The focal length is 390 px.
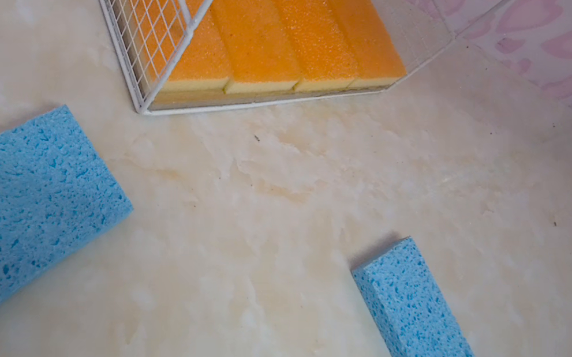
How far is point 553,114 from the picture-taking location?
0.77 m

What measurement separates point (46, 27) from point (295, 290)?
0.831 ft

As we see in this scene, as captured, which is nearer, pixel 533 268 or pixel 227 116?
pixel 227 116

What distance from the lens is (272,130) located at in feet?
1.15

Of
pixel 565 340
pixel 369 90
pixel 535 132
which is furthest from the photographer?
pixel 535 132

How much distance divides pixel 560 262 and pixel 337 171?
34.3 cm

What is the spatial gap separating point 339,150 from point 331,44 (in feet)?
0.30

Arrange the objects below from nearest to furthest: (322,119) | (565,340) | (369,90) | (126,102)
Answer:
1. (126,102)
2. (322,119)
3. (369,90)
4. (565,340)

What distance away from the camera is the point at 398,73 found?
44.4cm

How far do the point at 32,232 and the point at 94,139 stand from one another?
0.262 ft

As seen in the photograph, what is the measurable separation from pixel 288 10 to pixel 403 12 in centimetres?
28.0

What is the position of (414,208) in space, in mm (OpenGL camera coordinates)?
(116, -29, -434)

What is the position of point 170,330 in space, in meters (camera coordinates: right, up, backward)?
(-0.070, -0.087, -0.224)

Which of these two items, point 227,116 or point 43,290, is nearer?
point 43,290

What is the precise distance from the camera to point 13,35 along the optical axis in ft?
0.74

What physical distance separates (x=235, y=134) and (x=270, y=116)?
48mm

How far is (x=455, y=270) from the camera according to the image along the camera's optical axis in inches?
17.15

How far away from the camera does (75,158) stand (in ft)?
0.68

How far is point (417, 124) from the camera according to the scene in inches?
19.72

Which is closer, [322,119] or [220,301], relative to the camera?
[220,301]

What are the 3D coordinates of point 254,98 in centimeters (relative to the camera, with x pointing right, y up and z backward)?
(-3.0, 6.2, -33.7)

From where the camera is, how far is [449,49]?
63.8 cm

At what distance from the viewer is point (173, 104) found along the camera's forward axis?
28.2 cm
